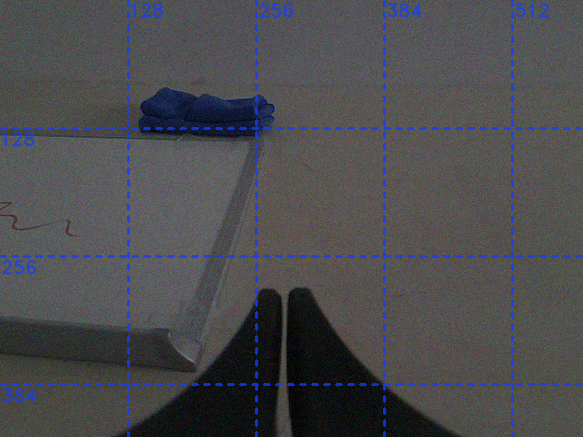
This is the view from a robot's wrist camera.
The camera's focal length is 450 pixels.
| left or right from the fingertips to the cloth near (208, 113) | left |
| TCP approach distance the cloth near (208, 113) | 43.3 cm |
